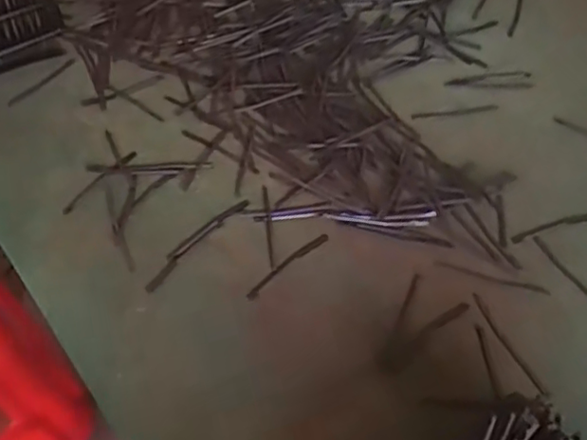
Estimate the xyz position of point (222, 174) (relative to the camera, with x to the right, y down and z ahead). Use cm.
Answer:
(-7.1, -4.6, 60.5)

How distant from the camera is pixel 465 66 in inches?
27.97

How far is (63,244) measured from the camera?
0.556 meters

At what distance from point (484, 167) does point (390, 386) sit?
25.8cm

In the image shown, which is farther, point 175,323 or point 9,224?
point 9,224

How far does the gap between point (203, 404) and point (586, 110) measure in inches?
20.21

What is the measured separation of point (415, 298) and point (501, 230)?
11.0 centimetres

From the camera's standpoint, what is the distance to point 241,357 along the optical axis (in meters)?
0.497

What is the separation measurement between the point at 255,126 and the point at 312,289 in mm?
199

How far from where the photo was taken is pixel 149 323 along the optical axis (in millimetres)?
513

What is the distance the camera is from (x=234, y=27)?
0.725 metres

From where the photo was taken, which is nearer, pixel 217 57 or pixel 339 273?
pixel 339 273

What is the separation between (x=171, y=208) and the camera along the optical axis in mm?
579

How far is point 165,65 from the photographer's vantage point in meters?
0.722

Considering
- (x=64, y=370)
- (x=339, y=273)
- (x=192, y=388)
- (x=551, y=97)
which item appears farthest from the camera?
(x=64, y=370)

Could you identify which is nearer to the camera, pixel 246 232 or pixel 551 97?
pixel 246 232

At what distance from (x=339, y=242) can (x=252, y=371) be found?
145 mm

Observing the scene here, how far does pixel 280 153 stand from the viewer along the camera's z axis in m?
0.621

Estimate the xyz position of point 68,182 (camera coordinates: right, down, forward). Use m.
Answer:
(-0.223, -0.037, 0.602)

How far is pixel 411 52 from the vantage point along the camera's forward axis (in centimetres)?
72.4

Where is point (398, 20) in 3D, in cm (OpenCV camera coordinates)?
(13.0, -24.6, 75.8)

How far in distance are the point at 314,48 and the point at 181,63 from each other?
6.15 inches

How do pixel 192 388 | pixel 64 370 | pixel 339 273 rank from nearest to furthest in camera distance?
pixel 192 388
pixel 339 273
pixel 64 370
